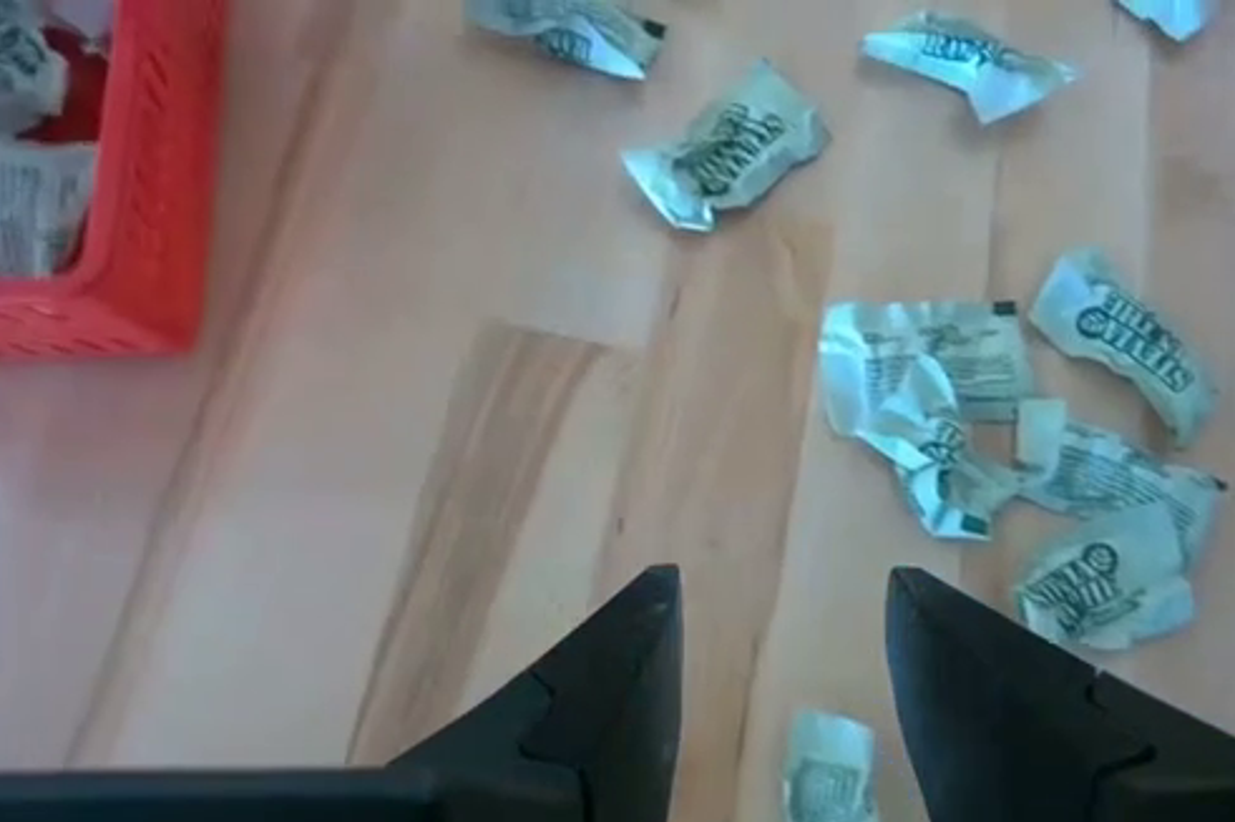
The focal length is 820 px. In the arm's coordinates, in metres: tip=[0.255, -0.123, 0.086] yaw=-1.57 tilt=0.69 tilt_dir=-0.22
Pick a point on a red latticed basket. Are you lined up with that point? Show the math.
Red latticed basket: pixel (116, 305)
Spot straight below the gripper: (693, 656)
Gap right in the picture: about -0.118 m
Gap up in the picture: about 0.061 m
Picture right, in the arm's axes = (cos(yaw), sin(yaw)) = (cos(-1.57), sin(-1.57)) = (0.001, -1.000)
Picture up, in the arm's axes = (-sin(yaw), cos(yaw)) = (1.000, 0.001)
Move = gap right * picture right + gap up * picture up = -0.118 * (0.001, -1.000) + 0.061 * (1.000, 0.001) = (0.061, 0.118) m
Goal = tip + move = (0.255, -0.123) + (0.061, 0.118) = (0.316, -0.005) m
Length of the move = sqrt(0.061^2 + 0.118^2) = 0.133 m
Lined up (within 0.02 m)? 0.133 >= 0.02, so no
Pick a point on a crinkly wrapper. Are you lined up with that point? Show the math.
Crinkly wrapper: pixel (760, 134)
Spot straight below the gripper: (693, 656)
Gap right in the picture: about 0.015 m
Gap up in the picture: about 0.137 m
Picture right, in the arm's axes = (cos(yaw), sin(yaw)) = (cos(-1.57), sin(-1.57)) = (0.001, -1.000)
Picture up, in the arm's axes = (-sin(yaw), cos(yaw)) = (1.000, 0.001)
Move = gap right * picture right + gap up * picture up = 0.015 * (0.001, -1.000) + 0.137 * (1.000, 0.001) = (0.137, -0.015) m
Goal = tip + move = (0.255, -0.123) + (0.137, -0.015) = (0.392, -0.138) m
Length of the move = sqrt(0.137^2 + (-0.015)^2) = 0.138 m
Lined up (within 0.02 m)? 0.138 >= 0.02, so no
